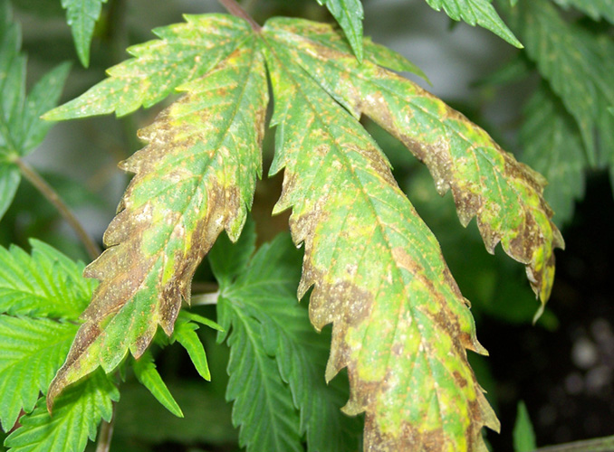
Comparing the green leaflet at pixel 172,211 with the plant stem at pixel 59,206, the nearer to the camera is the green leaflet.
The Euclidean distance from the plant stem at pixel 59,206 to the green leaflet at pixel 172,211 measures 3.1 in.
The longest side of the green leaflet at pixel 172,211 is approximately 3.4 in.
